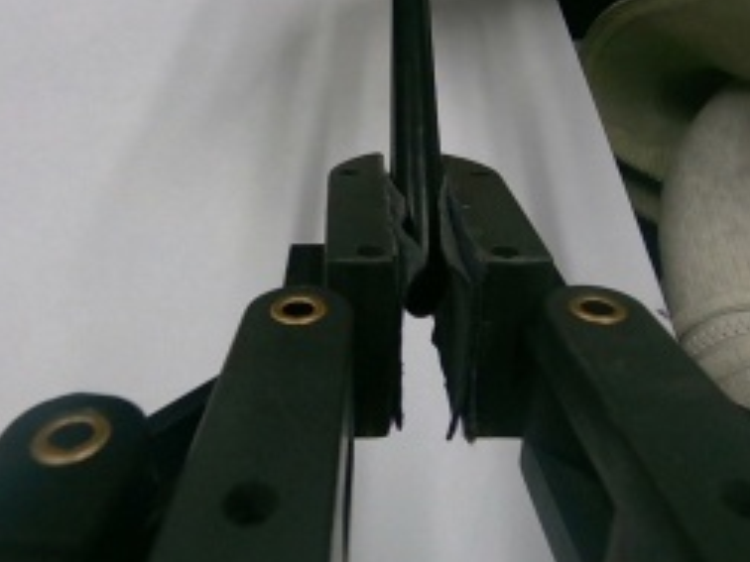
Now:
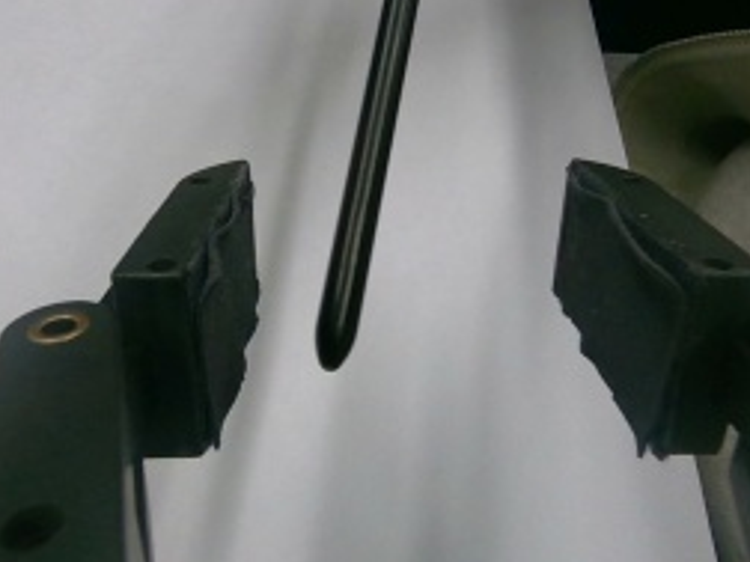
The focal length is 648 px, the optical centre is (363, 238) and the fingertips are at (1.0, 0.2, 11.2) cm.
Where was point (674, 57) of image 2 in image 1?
[633, 12]
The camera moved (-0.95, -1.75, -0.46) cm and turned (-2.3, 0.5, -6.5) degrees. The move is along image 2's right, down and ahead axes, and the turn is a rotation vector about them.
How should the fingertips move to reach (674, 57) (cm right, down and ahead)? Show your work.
Match in image 1: (633, 12)
Lens distortion: small
Corrected for the turn = (633, 12) rotated by (2.3, -0.5, 6.5) degrees = (656, 16)
Shift in y = 16 - 57 = -41 px
Pixels from centre = 16 - 238 = -222 px
Depth = (focal length * move down - pixels from centre * move ahead) / shift = (648 * (-1.75) - (-222) * (-0.46)) / (-41) = (-1134 - 102.12) / (-41) = -1236.12 / (-41) = 30.1 cm
Right of the camera = (x - centre x) * depth / focal length = (674 - 363) * 30.1 / 648 = 14.4 cm
Down from the camera = (y - centre y) * depth / focal length = (57 - 238) * 30.1 / 648 = -8.4 cm
Offset = (right, down, depth) - fingertips = (14.4, -8.4, 30.1) - (1.0, 0.2, 11.2) = (13.4, -8.6, 18.9) cm
Between the fingers? no
